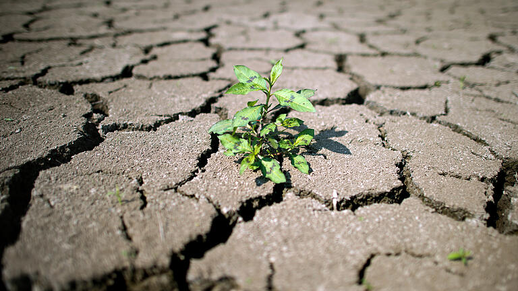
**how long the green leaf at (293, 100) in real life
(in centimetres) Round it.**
approximately 5 cm

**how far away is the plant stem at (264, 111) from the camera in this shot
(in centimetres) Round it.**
approximately 41 cm

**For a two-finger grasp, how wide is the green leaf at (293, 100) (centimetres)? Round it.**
approximately 2 cm

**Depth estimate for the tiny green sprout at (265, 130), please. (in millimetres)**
approximately 385 mm

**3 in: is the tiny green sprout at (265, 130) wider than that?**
yes

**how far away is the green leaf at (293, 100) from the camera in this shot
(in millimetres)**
approximately 366 mm

